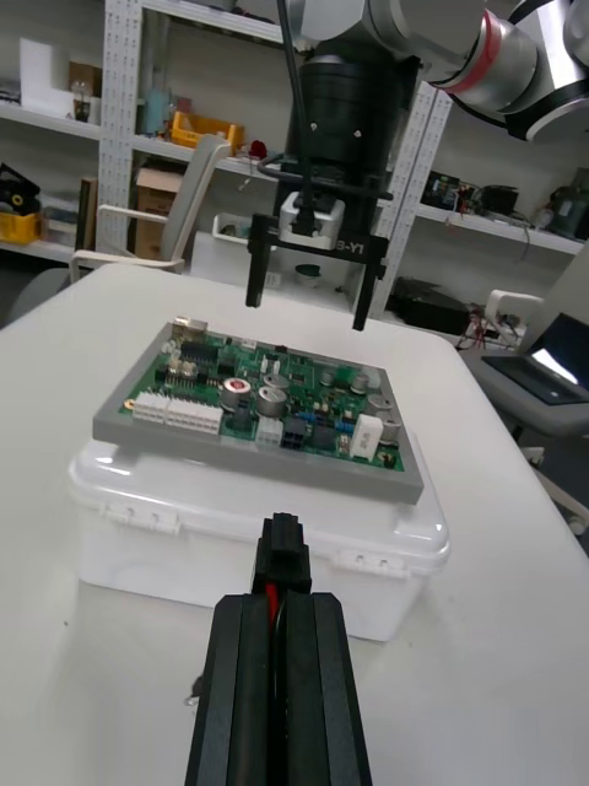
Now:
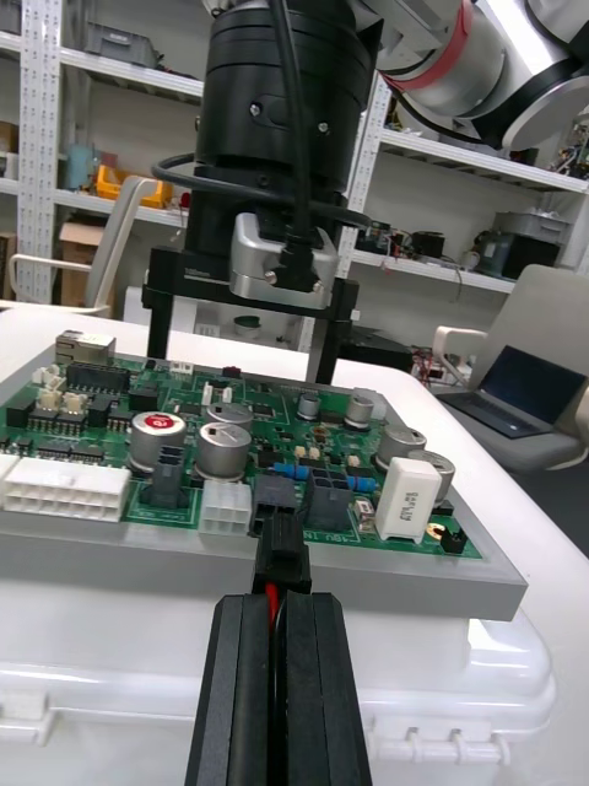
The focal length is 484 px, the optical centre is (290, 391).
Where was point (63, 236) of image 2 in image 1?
[139, 181]
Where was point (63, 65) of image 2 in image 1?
[144, 9]
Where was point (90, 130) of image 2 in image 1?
[166, 72]
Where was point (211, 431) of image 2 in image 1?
[265, 392]
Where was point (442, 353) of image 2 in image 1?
[494, 316]
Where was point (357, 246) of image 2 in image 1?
[423, 200]
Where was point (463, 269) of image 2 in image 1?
[533, 228]
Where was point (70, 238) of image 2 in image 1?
[146, 184]
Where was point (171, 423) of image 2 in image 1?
[243, 385]
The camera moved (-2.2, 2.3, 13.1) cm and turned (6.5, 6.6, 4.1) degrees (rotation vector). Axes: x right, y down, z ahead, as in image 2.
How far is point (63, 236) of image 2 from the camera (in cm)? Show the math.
Match in image 1: (139, 181)
Lens distortion: small
Corrected for the turn = (139, 181) rotated by (-6.5, -6.6, -4.1) degrees = (70, 249)
Disparity in y = 249 - 236 = 13 px
Pixels from centre = 249 - 391 = -142 px
Depth = (focal length * move down - pixels from centre * move ahead) / disparity = (484 * 2.3 - (-142) * 13.1) / 13 = (1113.2 - (-1860.2)) / 13 = 2973.4 / 13 = 228.7 cm
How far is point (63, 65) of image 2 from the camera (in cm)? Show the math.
Match in image 1: (144, 9)
Lens distortion: too large to triangulate
Estimated depth ≈ 211.5 cm
